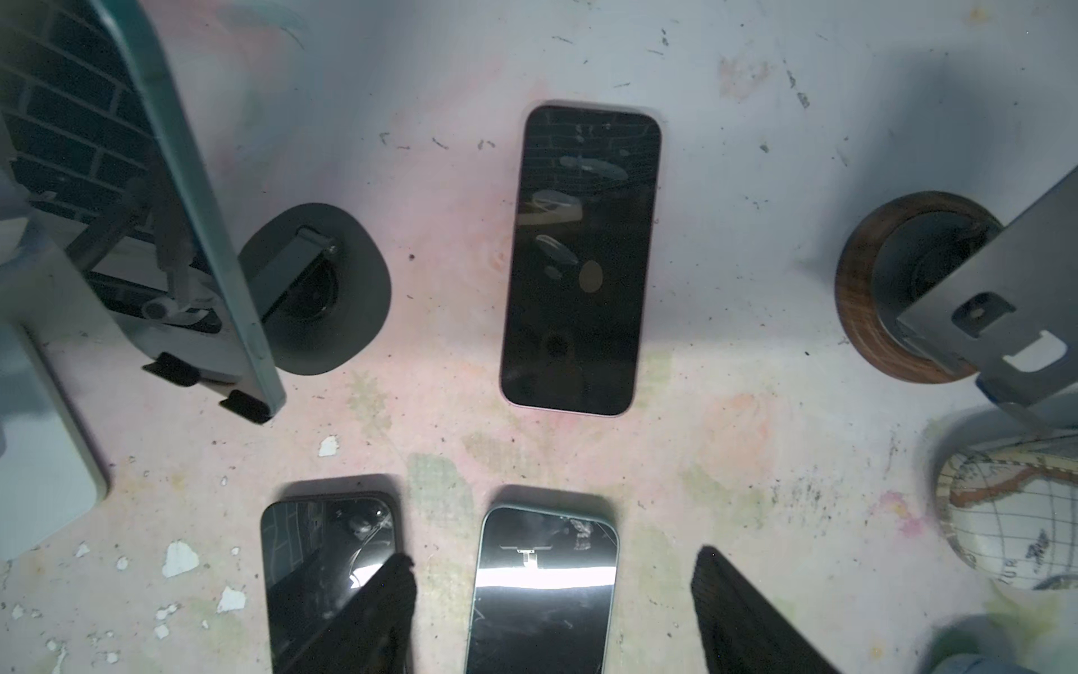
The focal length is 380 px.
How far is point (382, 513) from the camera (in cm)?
19.4
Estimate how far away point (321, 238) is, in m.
0.193
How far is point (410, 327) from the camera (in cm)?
20.6
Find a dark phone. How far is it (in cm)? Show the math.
Location: (589, 164)
Opposite edges: (513, 252), (646, 267)
Apparent span = sqrt((646 - 513)^2 + (267 - 252)^2) = 134 px
True span ≈ 6.9 cm
Distance = focal length * true span / apparent span = 380 * 6.9 / 134 = 19.6 cm
